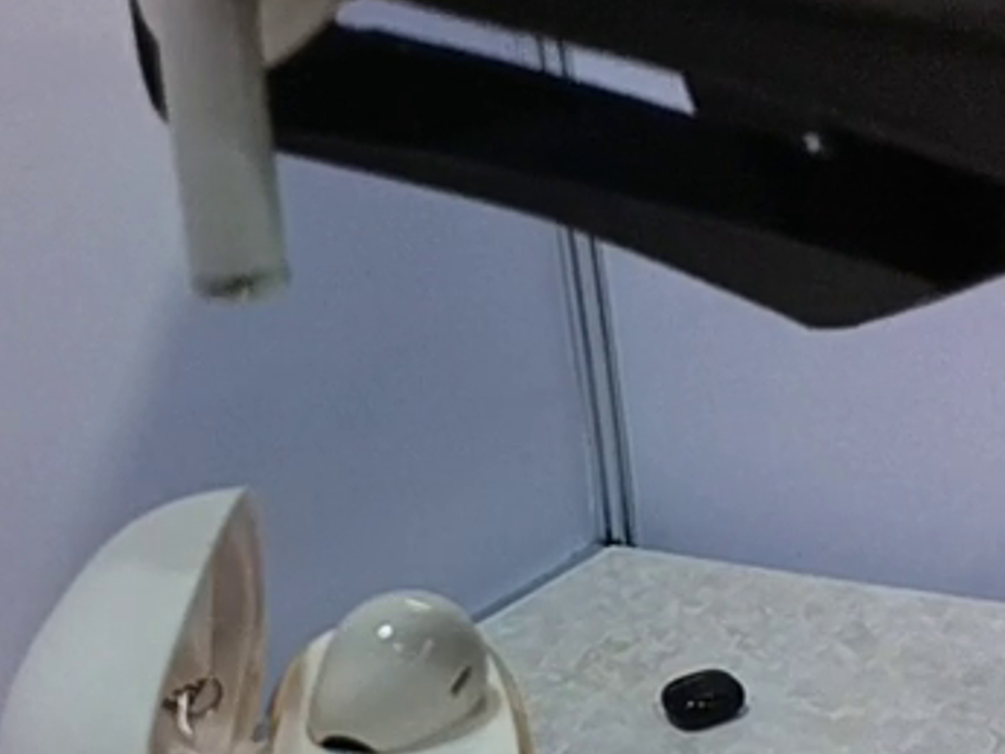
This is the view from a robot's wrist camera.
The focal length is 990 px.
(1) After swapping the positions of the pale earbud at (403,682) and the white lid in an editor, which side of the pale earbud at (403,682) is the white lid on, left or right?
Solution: right
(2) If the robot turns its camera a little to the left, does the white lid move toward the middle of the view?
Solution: yes
